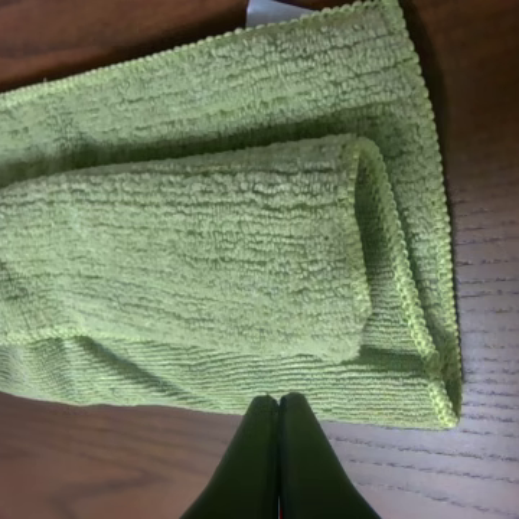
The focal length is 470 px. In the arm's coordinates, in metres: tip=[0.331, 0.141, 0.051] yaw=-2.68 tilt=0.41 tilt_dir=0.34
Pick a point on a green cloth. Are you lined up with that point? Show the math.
Green cloth: at (156, 224)
Spot straight below the gripper: (327, 340)
Offset right in the image ≈ -0.051 m
Offset up in the image ≈ 0.027 m
Image right, in the arm's axes = (cos(yaw), sin(yaw)) = (cos(-2.68), sin(-2.68)) = (-0.895, -0.445)
Image up, in the arm's axes = (-sin(yaw), cos(yaw)) = (0.445, -0.895)
Move = offset right × image right + offset up × image up = -0.051 × (-0.895, -0.445) + 0.027 × (0.445, -0.895) = (0.058, -0.001) m
New position = tip + move = (0.331, 0.141) + (0.058, -0.001) = (0.389, 0.140) m
Length of the move = √(0.058² + (-0.001)²) = 0.058 m
Lined up (within 0.02 m)? 0.058 ≥ 0.02, so no
